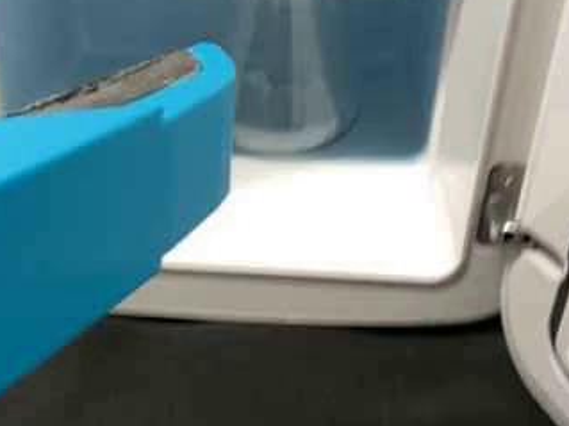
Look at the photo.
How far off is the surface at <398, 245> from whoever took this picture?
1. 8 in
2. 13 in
2
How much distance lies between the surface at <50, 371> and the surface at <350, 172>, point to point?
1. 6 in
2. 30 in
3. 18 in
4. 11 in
1
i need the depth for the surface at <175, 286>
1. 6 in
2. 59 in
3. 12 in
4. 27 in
3
